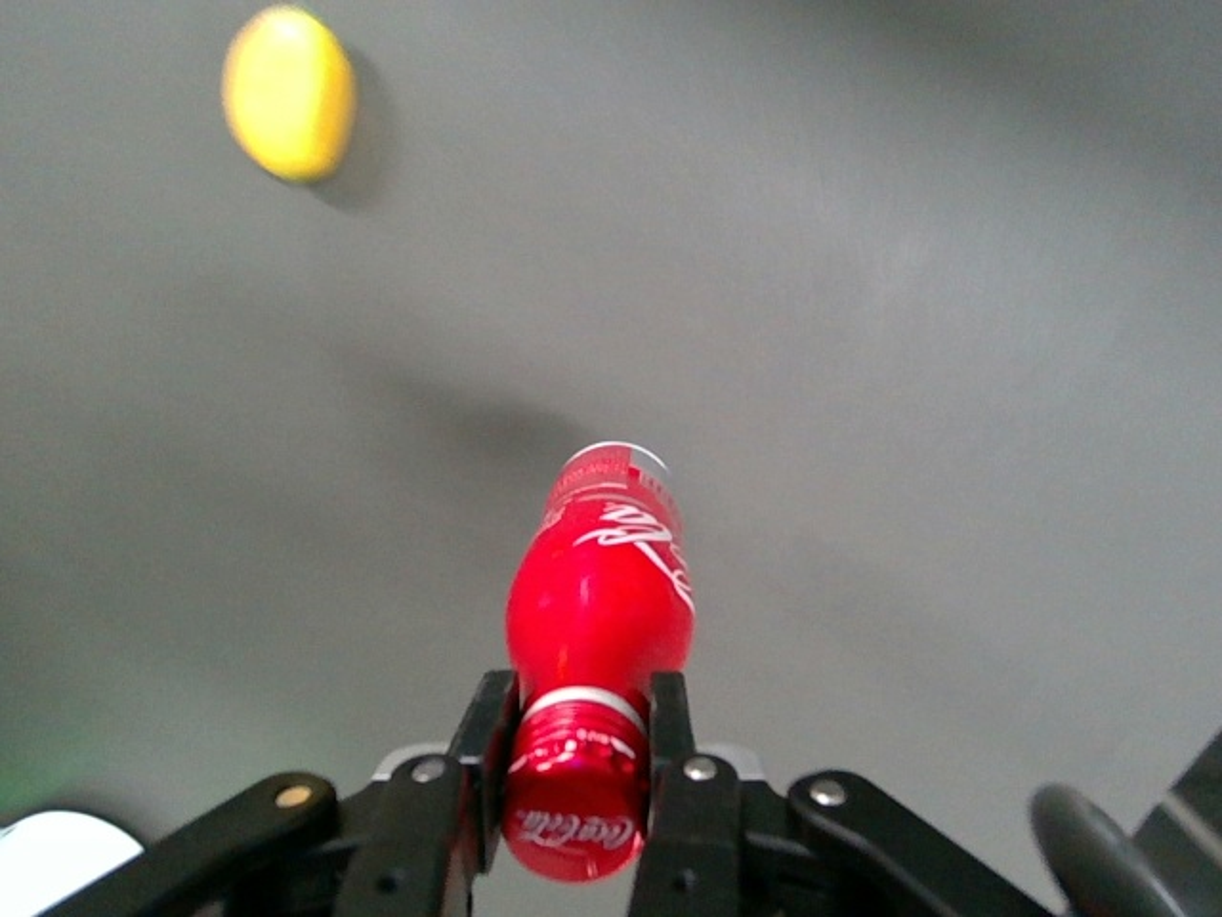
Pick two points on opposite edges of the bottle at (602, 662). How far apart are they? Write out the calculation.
Actual span ≈ 4.0 cm
Endpoints: (511, 661), (683, 664)
Span in the image = √((683 - 511)² + (664 - 661)²) = 172 px
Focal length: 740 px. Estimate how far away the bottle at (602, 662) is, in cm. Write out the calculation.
Distance = focal length × actual span / span in the image = 740 × 4.0 / 172 = 17.2 cm
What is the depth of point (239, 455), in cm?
48.6
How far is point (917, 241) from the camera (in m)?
0.424
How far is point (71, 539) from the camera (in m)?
0.510
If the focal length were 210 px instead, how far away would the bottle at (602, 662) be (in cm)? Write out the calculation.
Distance = focal length × actual span / span in the image = 210 × 4.0 / 172 = 4.9 cm
